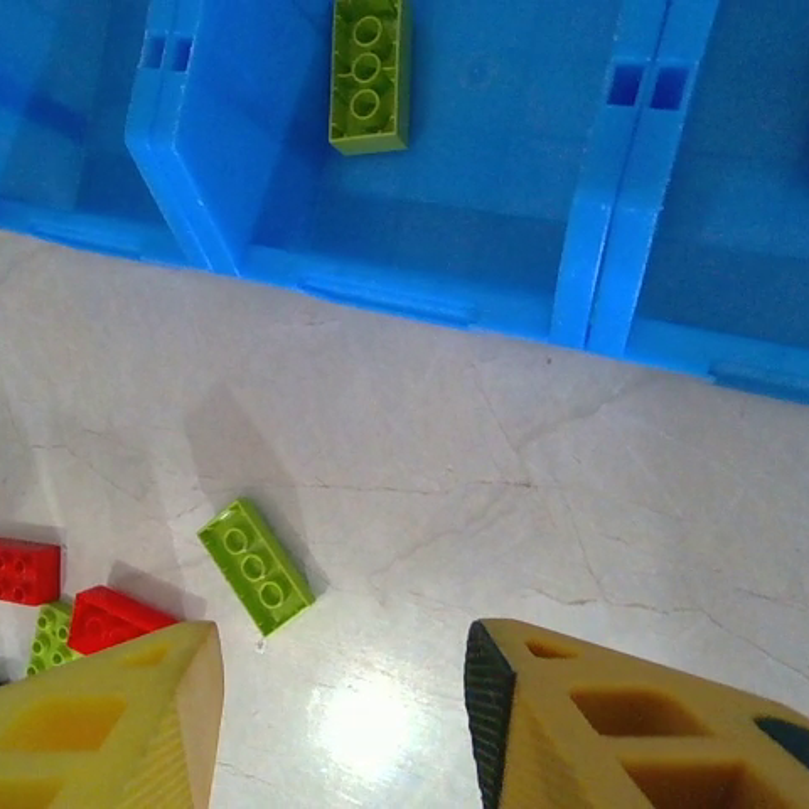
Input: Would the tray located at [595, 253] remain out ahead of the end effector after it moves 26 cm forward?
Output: Nope.
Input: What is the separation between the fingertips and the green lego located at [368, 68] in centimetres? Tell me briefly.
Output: Distance is 27.4 cm.
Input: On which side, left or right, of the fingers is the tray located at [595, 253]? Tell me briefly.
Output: From what I can see, right.
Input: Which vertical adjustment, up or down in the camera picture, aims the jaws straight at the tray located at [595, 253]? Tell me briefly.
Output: Up, in the image.
